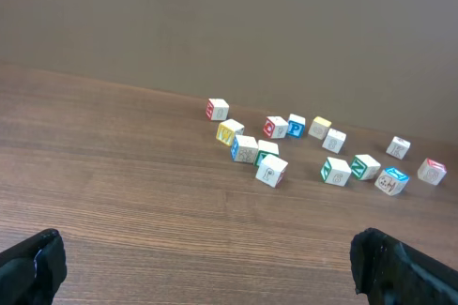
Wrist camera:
- If the robot finishes with the pale cube at <245, 146> and moves on to the horse cube at <391, 181>, is its sideways motion in the image to the right or left?
= right
- If the horse cube at <391, 181> drifted to the left in the image, would it gain clearance from the pale cube at <245, 146>?
= no
